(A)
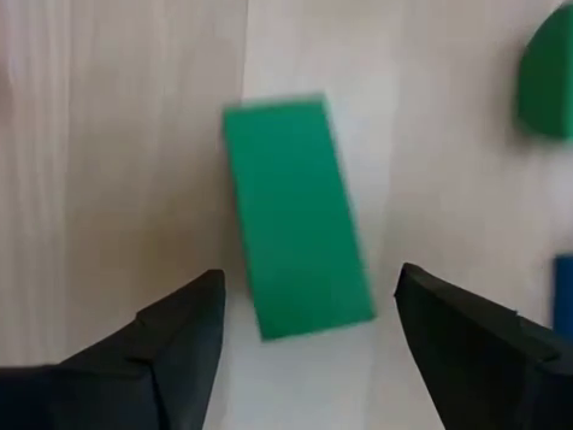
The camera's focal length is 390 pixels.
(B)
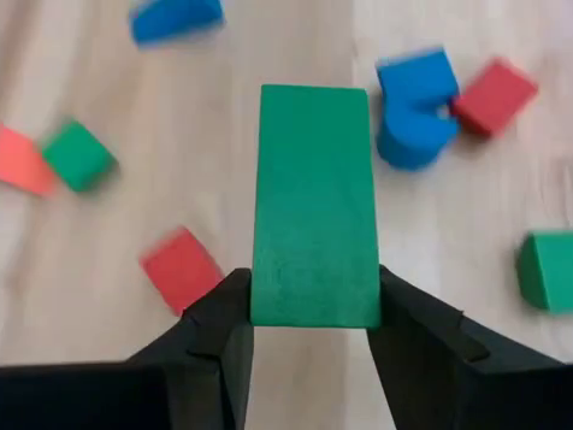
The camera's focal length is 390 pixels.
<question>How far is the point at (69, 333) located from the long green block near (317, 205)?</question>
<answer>roughly 181 mm</answer>
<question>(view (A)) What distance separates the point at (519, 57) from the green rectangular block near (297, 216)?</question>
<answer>roughly 92 mm</answer>
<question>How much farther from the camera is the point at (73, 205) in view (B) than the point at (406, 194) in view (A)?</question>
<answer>107 mm</answer>
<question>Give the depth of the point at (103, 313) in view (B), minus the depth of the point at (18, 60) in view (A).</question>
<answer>107 mm</answer>
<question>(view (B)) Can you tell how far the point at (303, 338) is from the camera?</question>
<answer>roughly 199 mm</answer>
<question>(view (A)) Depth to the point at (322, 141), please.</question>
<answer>roughly 107 mm</answer>
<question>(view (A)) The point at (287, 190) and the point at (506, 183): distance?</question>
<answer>roughly 78 mm</answer>
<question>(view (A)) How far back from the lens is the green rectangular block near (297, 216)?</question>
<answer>roughly 100 mm</answer>
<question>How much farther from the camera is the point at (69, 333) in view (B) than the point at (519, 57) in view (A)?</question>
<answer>82 mm</answer>
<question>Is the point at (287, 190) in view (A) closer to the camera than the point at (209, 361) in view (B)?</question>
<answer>no</answer>
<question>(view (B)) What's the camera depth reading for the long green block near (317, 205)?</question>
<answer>roughly 97 mm</answer>
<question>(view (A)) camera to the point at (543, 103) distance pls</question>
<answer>roughly 116 mm</answer>
